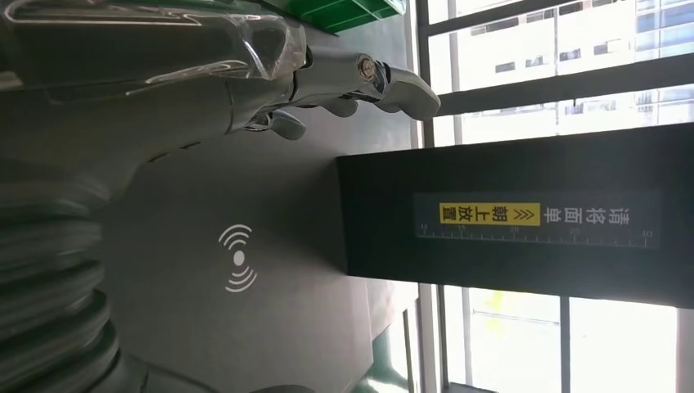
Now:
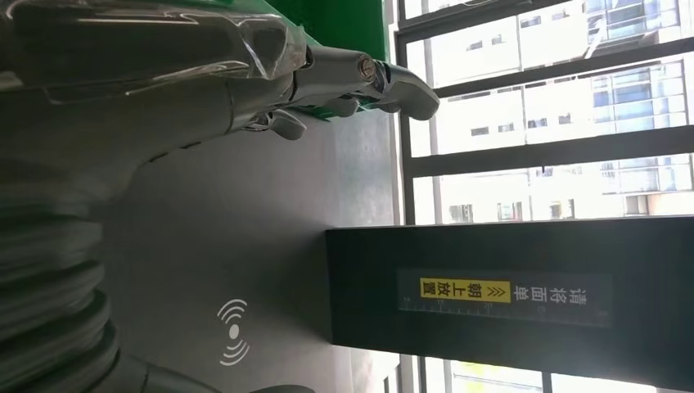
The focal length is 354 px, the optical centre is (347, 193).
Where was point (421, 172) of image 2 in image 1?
[441, 111]
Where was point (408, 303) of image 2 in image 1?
[426, 230]
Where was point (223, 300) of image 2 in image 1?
[224, 225]
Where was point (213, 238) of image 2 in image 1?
[207, 157]
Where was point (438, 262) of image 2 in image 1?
[459, 185]
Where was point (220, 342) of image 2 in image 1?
[224, 269]
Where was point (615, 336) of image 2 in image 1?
[661, 257]
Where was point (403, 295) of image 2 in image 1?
[421, 222]
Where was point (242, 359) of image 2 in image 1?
[250, 286]
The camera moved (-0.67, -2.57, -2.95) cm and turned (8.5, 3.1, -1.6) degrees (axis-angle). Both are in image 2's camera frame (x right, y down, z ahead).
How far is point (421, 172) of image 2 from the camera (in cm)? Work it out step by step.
Match in image 1: (441, 111)
Lens distortion: small
With the camera's turn undone = (441, 111) rotated by (-8.5, -3.1, 1.6) degrees = (420, 168)
Parallax in y = 168 - 172 = -4 px, too small to triangulate
Depth by eye ≈ 266.9 cm
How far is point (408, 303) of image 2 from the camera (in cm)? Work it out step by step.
Match in image 1: (426, 230)
Lens distortion: small
With the camera's turn undone = (426, 230) rotated by (-8.5, -3.1, 1.6) degrees = (406, 286)
Parallax in y = 286 - 303 = -17 px
Pixels from centre = 286 - 193 = 93 px
Depth = (focal length * move down - pixels from centre * move ahead) / parallax = (354 * (-2.57) - 93 * (-2.95)) / (-17) = (-909.78 - (-274.35)) / (-17) = -635.43 / (-17) = 37.4 cm
